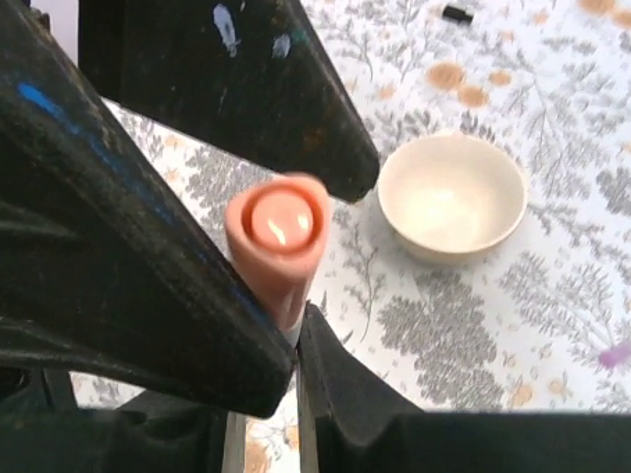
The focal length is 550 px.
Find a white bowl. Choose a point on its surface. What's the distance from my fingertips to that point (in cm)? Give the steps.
Where the fingertips would meet: at (274, 317), depth ≈ 14.9 cm
White bowl: at (453, 191), depth ≈ 48.3 cm
Forward = object depth − fingertip depth = 48.3 − 14.9 = 33.4 cm
Right of the fingertips ≈ 15.5 cm
Down from the fingertips ≈ -6.8 cm
Total distance = √(forward² + right² + down²) = √(33.4² + 15.5² + (-6.8)²) = 37.4 cm
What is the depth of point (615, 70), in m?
0.556
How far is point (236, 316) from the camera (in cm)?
6.7
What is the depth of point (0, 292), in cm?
7.1
